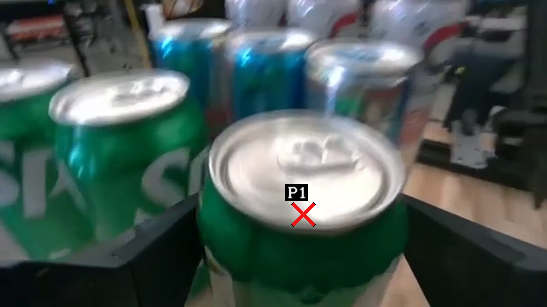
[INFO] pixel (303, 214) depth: 65 mm
